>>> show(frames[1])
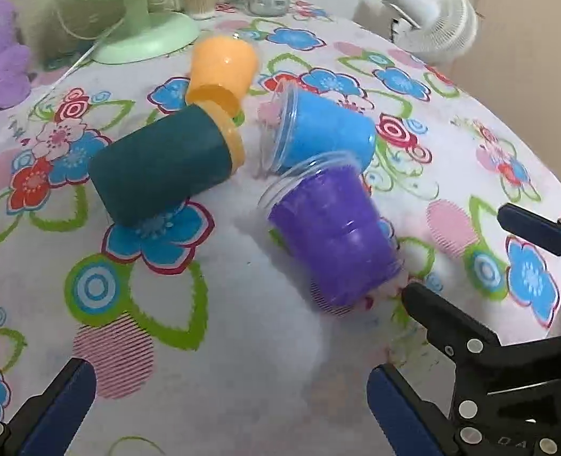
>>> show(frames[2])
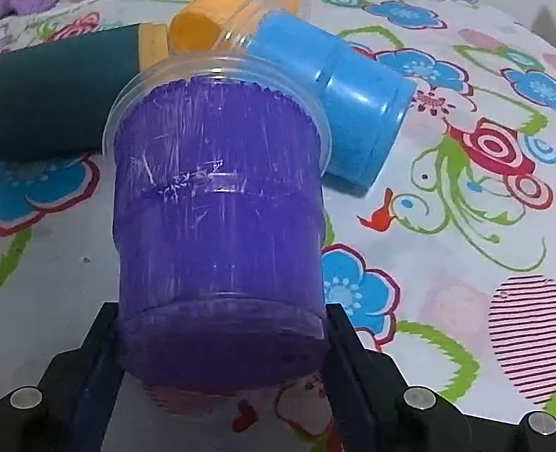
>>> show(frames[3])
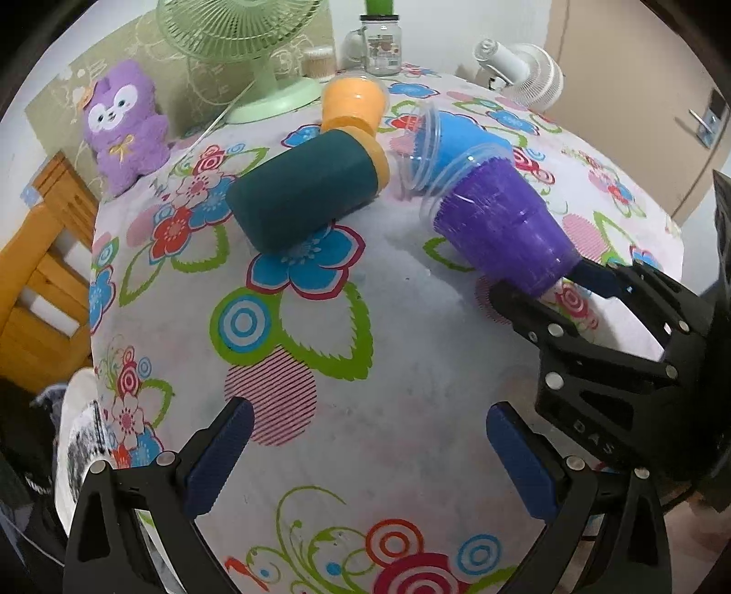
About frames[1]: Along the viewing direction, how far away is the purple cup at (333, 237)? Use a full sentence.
The estimated depth of the purple cup at (333, 237) from the camera is 18.4 cm.
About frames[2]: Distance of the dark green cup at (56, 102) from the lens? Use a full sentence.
The depth at the dark green cup at (56, 102) is 18.3 cm.
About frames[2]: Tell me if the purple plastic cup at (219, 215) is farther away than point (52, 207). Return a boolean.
false
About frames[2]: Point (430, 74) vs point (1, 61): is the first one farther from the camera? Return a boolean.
true
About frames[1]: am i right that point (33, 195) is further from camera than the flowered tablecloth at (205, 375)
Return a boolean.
true
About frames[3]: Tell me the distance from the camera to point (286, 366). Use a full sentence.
The depth at point (286, 366) is 16.1 cm.
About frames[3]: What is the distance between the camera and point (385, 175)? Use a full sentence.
From where the picture was taken, point (385, 175) is about 18.8 cm away.
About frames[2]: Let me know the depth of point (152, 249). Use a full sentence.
Point (152, 249) is at a depth of 9.8 cm.
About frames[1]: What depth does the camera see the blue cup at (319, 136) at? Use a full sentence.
The distance between the lens and the blue cup at (319, 136) is 23.8 cm.
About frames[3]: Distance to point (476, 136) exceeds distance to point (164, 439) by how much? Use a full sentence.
The additional distance from the camera to point (476, 136), beyond point (164, 439), is 3.2 cm.
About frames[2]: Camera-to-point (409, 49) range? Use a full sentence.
From the lens, point (409, 49) is about 33.1 cm away.
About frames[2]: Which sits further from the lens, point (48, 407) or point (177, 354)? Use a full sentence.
Seen from the camera, of point (177, 354) and point (48, 407) the further one is point (177, 354).
